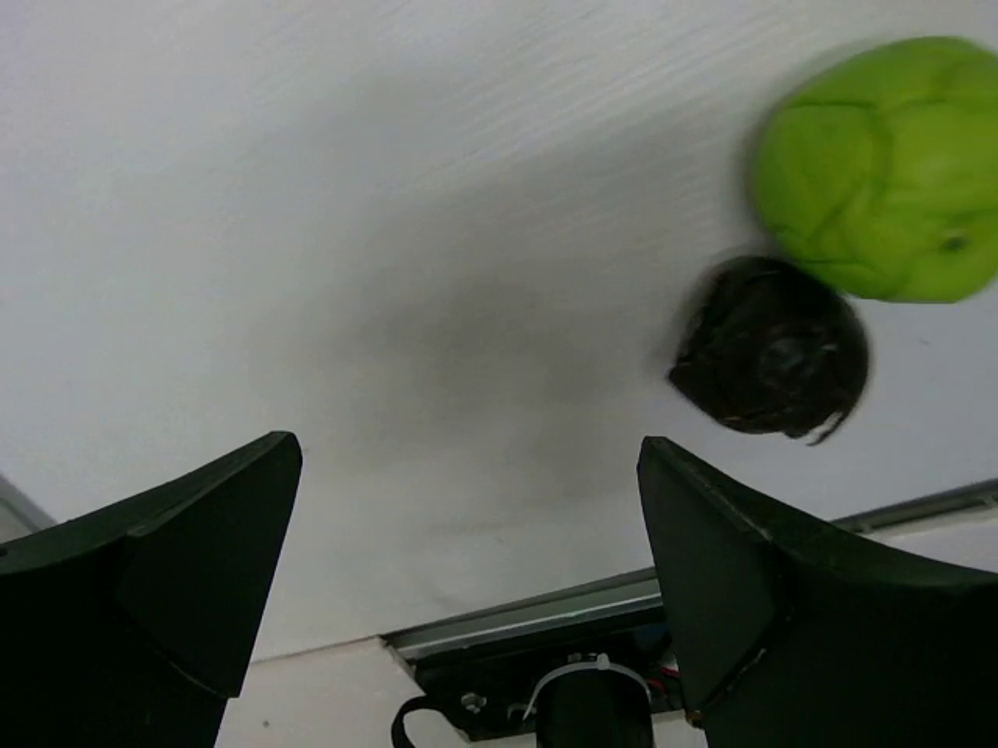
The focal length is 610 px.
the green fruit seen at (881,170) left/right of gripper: right
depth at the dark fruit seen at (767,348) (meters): 0.189
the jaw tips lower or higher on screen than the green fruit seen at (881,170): lower
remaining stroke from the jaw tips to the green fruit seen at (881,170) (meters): 0.055
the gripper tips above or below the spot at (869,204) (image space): below
